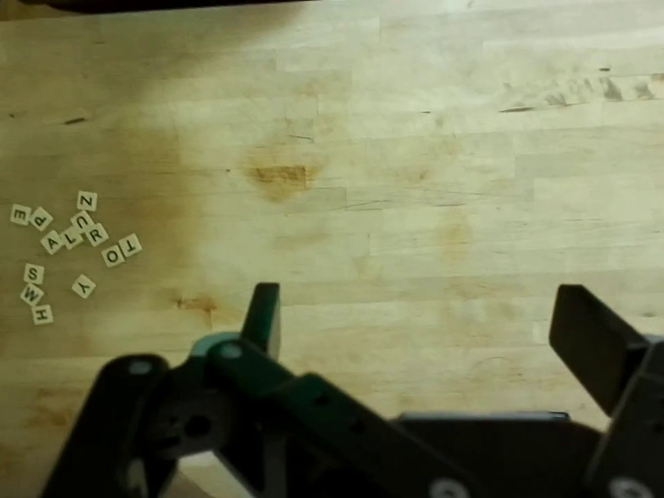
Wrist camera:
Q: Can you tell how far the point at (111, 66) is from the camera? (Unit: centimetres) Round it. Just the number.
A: 51
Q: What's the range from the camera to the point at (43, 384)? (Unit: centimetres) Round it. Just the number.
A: 53
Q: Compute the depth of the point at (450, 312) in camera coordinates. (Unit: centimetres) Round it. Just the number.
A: 51
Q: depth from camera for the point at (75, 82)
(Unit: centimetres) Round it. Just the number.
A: 51
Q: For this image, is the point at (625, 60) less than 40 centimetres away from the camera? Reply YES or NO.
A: NO
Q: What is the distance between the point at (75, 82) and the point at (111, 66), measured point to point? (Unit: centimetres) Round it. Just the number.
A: 4
